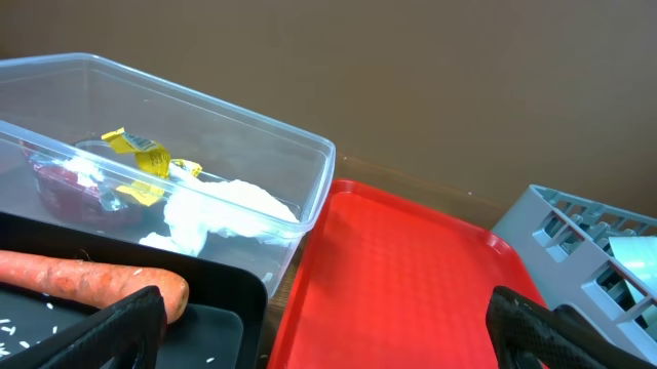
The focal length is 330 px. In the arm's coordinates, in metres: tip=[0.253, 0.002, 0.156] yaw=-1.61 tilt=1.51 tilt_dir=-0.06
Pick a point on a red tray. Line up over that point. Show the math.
Red tray: pixel (402, 270)
Going straight down, the gripper lands: below the picture
Gap right in the picture ~ 0.149 m
Gap up in the picture ~ 0.226 m
Picture right, in the arm's axes = (cos(yaw), sin(yaw)) = (cos(-1.61), sin(-1.61)) = (-0.039, -0.999)
Picture up, in the arm's axes = (-sin(yaw), cos(yaw)) = (0.999, -0.039)
Move = gap right * picture right + gap up * picture up = 0.149 * (-0.039, -0.999) + 0.226 * (0.999, -0.039) = (0.220, -0.158) m
Target = tip + move = (0.253, 0.002) + (0.220, -0.158) = (0.473, -0.156) m
Length of the move = sqrt(0.220**2 + (-0.158)**2) = 0.271 m
Lined up before the move (within 0.02 m)? 0.271 >= 0.02, so no
